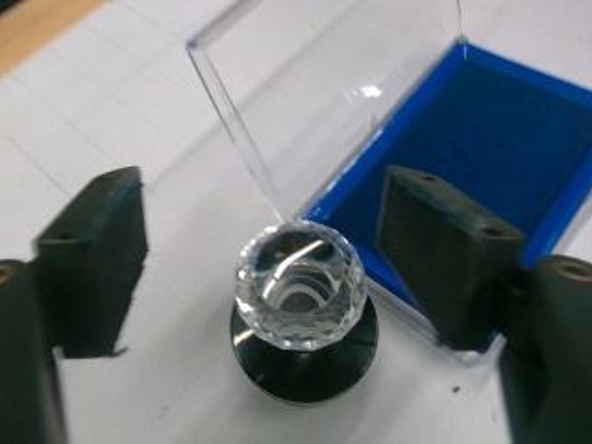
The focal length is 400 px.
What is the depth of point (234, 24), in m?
0.25
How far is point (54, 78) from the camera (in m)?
0.26
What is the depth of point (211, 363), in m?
0.16
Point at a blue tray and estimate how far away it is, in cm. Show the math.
Position in the image: (513, 134)
Edge pixels: (402, 104), (556, 240)
Span in the image = √((556 - 402)² + (240 - 104)²) = 205 px
Real span ≈ 8.4 cm
Distance from the camera = focal length · real span / span in the image = 400 · 8.4 / 205 = 16.4 cm
